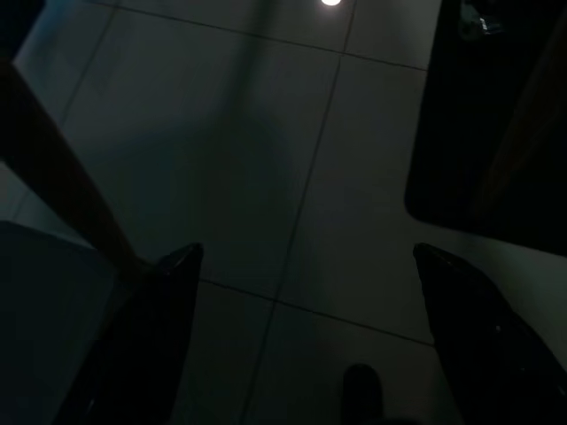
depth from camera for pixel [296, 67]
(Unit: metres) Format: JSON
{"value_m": 0.822}
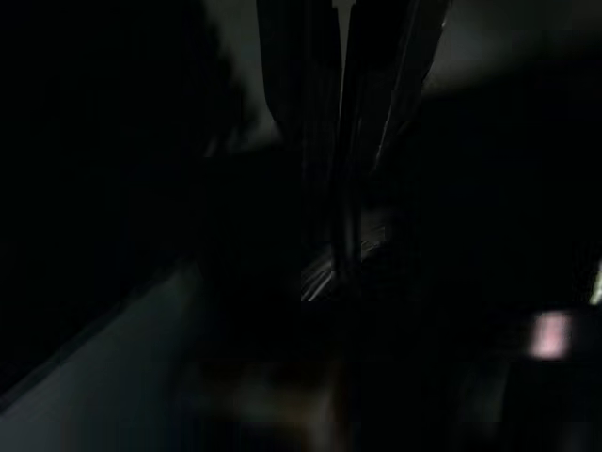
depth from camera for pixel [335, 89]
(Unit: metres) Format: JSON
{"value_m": 0.077}
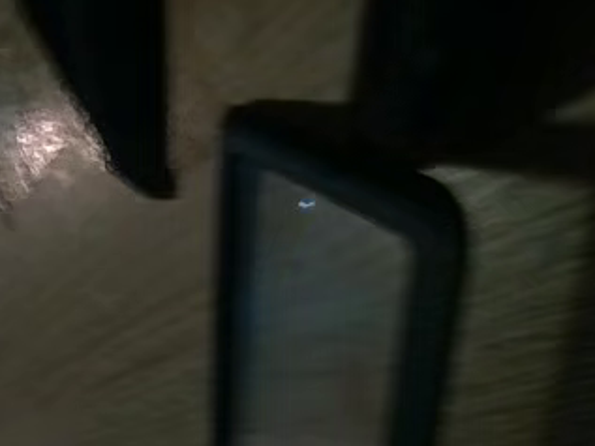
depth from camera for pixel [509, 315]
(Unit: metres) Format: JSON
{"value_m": 0.101}
